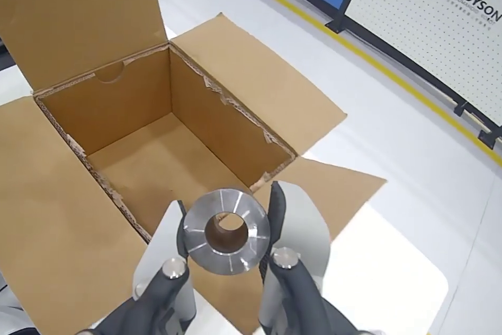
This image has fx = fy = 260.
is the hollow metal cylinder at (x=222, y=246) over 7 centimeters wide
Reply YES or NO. NO.
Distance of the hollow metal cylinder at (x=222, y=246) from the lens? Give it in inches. ~4.3 inches.
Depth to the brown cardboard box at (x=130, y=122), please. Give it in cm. ~49.7 centimeters.
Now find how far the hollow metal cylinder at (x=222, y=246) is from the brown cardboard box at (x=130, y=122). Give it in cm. ~46.6 centimeters.
